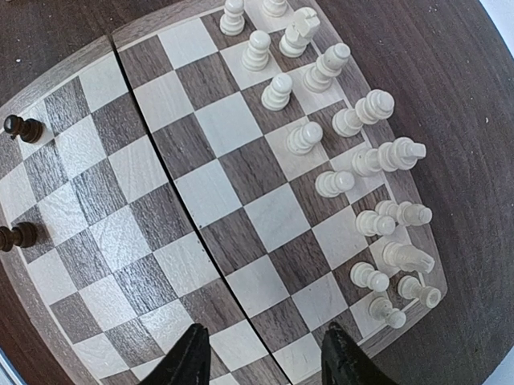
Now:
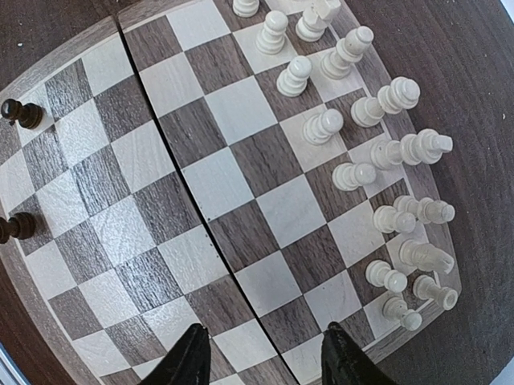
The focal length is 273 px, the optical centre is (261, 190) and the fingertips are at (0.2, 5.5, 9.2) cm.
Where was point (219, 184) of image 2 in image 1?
[209, 193]
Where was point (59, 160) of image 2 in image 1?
[59, 172]
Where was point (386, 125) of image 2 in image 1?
[367, 134]
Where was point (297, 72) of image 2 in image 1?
[279, 88]
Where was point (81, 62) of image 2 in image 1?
[78, 79]
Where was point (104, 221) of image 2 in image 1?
[102, 230]
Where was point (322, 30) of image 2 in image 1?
[304, 47]
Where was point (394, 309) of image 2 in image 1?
[379, 308]
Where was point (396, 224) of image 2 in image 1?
[377, 227]
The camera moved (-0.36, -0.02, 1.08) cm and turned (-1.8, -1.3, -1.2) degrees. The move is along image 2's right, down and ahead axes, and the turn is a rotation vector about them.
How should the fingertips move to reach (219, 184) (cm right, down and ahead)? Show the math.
Same point in image 1: (209, 193)
Lens distortion: small
Without the rotation = (209, 193) rotated by (1.8, 1.3, 1.2) degrees = (215, 183)
Disparity in x = 215 − 219 = -4 px, too small to triangulate
Depth by eye ≈ 13.9 cm
Right of the camera = (x − centre x) × depth / focal length = (219 − 261) × 13.9 / 273 = -2.1 cm
Down from the camera = (y − centre y) × depth / focal length = (184 − 190) × 13.9 / 273 = -0.3 cm
Offset = (right, down, depth) − fingertips = (-2.1, -0.3, 13.9) − (0.2, 5.5, 9.2) = (-2.3, -5.8, 4.7) cm
Between the fingers? no
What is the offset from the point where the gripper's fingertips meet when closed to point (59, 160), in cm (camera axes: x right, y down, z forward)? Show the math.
Same point in image 1: (59, 172)
Lens distortion: too large to triangulate
Depth by eye ≈ 12.6 cm
Right of the camera ≈ -11.5 cm
Down from the camera ≈ -1.7 cm
Offset = (right, down, depth) − fingertips = (-11.5, -1.7, 12.6) − (0.2, 5.5, 9.2) = (-11.7, -7.2, 3.4) cm
Between the fingers? no
